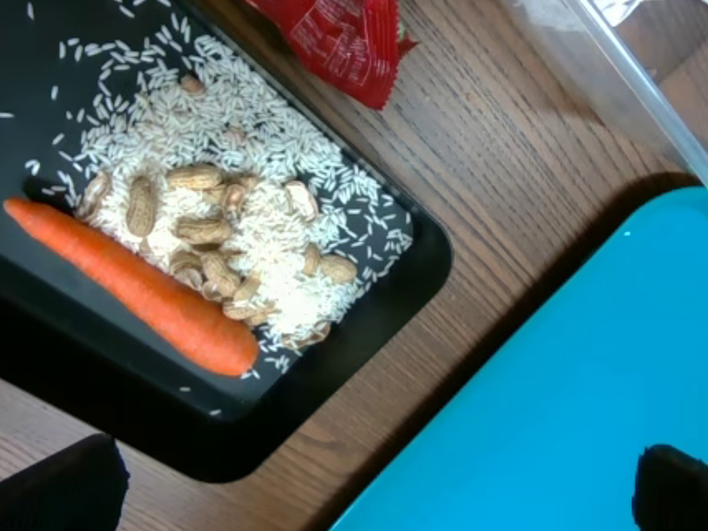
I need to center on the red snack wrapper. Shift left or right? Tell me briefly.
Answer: Left, judging by the image.
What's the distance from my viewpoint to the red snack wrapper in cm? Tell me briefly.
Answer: 21.1 cm, roughly.
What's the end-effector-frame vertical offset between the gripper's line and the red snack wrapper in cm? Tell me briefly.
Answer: Estimate: 7.1 cm up.
